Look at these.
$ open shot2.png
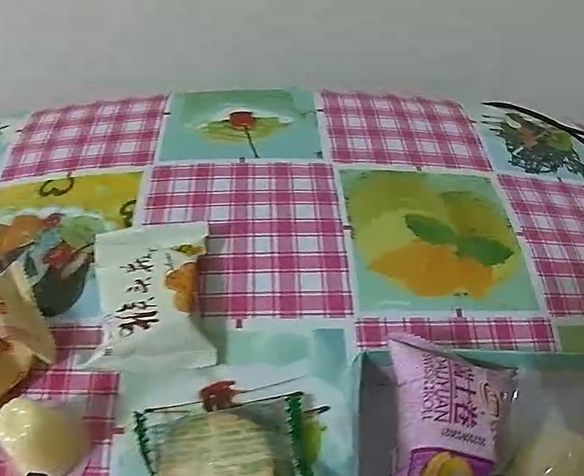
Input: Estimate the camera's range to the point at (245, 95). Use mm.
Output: 395
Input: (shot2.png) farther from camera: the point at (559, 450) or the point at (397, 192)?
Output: point at (397, 192)
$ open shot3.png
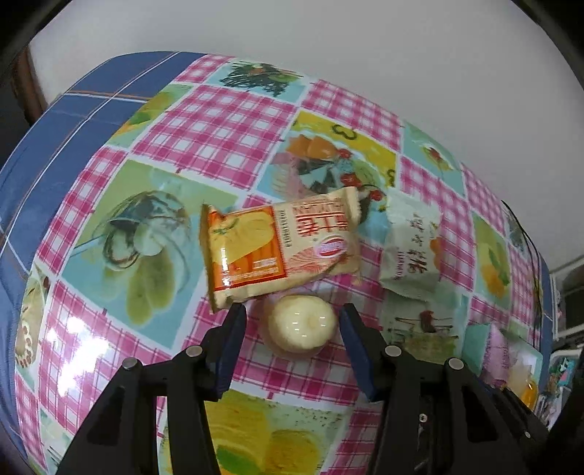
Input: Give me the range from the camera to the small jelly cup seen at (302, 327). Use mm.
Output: 99
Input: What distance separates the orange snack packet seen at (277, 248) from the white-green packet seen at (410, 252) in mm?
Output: 102
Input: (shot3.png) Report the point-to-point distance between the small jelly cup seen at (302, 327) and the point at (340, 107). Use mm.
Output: 238
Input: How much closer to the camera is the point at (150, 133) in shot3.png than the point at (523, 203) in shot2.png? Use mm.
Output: 173
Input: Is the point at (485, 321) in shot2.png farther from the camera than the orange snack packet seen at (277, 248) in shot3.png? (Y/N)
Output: Y.
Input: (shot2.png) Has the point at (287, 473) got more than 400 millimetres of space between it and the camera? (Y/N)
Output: N.
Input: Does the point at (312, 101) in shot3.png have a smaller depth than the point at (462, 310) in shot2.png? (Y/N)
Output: Y.
